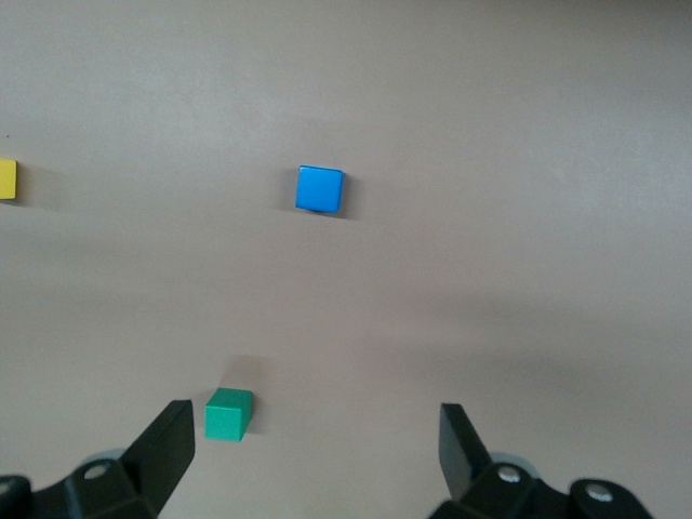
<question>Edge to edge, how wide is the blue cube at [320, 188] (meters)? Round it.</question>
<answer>0.05 meters.</answer>
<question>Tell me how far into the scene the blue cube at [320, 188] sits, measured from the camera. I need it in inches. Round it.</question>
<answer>19 inches.</answer>
